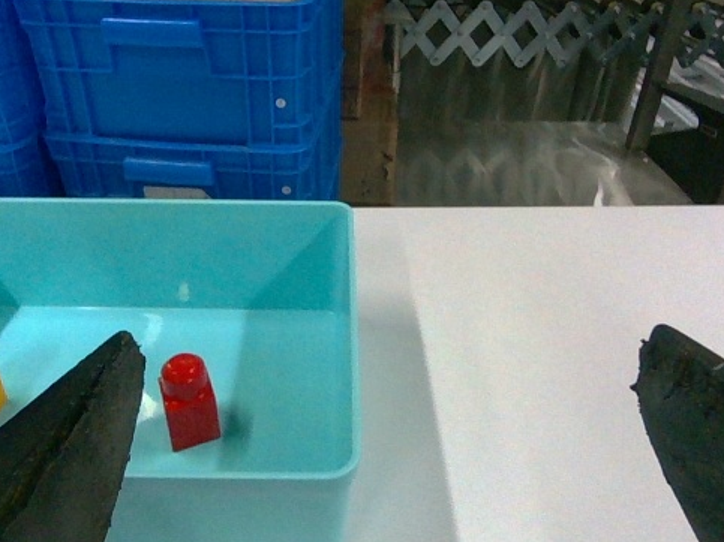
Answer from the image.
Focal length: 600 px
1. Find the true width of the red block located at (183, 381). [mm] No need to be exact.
29 mm.
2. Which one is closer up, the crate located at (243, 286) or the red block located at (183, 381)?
The red block.
